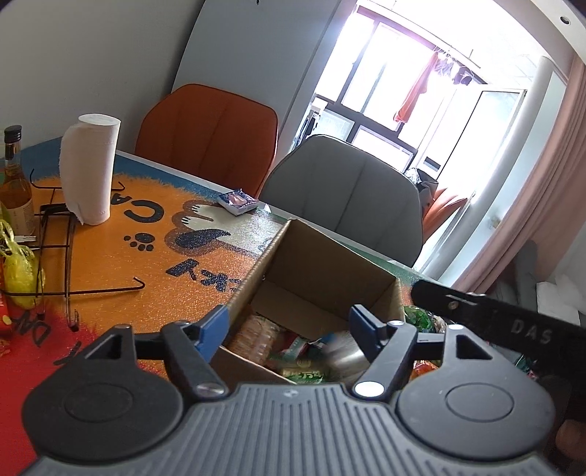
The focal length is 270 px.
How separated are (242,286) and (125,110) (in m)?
0.863

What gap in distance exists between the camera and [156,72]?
0.733 metres

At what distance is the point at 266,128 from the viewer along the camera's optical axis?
2.637ft

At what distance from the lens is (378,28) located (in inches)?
89.31

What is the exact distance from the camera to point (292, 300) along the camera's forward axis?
348 mm

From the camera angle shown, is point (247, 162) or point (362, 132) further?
point (362, 132)

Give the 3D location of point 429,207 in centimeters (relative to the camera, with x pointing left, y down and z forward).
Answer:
(-107.4, -29.6, 189.8)

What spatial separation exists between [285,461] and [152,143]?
0.919 meters

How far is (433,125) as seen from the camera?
2.655m

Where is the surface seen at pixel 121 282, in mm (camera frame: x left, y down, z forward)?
(190, 42, 262)

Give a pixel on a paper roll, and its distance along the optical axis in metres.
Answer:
(90, 168), 0.257 metres

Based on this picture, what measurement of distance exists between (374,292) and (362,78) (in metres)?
3.130

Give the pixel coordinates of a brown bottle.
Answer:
(15,190)

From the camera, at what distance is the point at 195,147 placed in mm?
815

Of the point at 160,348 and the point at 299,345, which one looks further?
the point at 299,345

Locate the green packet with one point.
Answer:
(304, 374)

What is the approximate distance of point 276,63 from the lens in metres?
0.781

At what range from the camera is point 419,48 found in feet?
7.468

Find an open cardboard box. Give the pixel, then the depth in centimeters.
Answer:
(330, 264), 32.9 centimeters

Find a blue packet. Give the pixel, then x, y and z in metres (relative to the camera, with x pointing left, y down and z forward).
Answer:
(238,201), at (0.094, -0.079, 0.486)

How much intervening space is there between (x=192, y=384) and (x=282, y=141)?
37.56 inches

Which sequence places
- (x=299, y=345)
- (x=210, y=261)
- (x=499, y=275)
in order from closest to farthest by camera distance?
(x=299, y=345) → (x=210, y=261) → (x=499, y=275)
